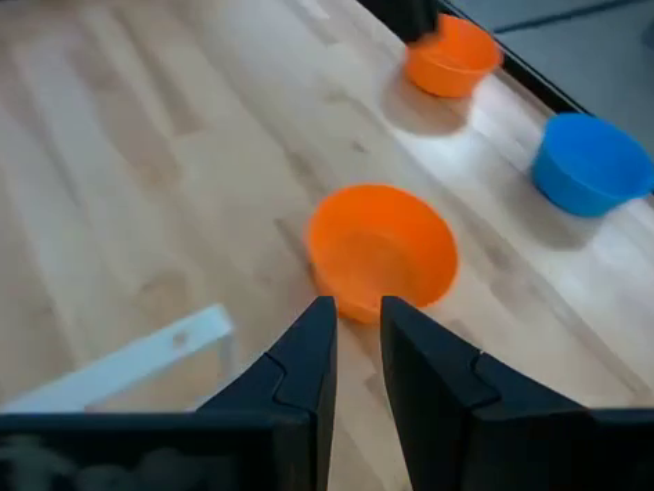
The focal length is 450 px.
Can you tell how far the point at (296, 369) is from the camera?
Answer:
69 millimetres
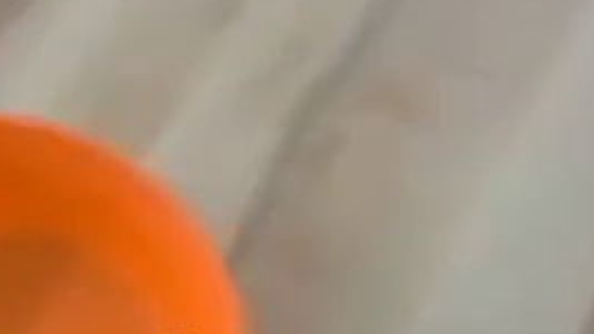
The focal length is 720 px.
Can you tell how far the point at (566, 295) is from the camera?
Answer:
215 millimetres
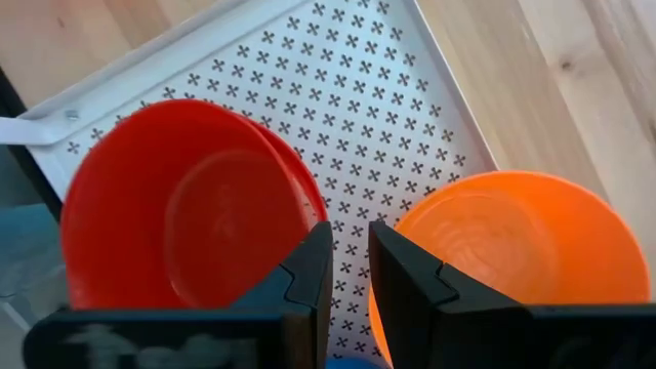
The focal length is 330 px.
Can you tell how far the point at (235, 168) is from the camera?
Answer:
177 millimetres
